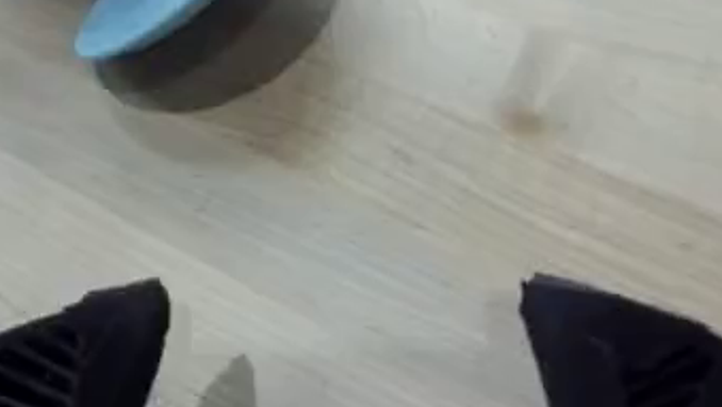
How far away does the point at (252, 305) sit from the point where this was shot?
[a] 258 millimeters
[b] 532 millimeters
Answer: [a]
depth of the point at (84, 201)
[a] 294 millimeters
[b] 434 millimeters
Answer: [a]
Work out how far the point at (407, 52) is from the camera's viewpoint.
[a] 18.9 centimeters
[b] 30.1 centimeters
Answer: [b]
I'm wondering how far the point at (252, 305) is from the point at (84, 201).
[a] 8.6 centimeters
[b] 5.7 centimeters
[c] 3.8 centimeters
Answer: [a]
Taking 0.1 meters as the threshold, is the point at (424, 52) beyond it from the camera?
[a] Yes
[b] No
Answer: [a]
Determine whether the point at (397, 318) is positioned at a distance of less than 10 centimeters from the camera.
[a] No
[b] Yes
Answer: [a]
